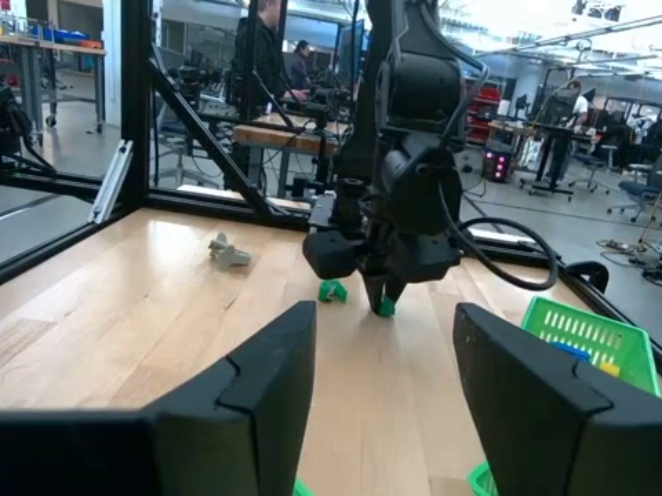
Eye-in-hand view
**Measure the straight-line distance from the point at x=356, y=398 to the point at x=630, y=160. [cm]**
550.9

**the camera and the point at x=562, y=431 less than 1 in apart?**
No

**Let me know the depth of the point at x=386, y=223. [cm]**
44.2

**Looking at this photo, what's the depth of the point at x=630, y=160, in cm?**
469.6

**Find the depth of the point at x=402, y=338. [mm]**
478

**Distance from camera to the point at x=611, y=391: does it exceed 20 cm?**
No

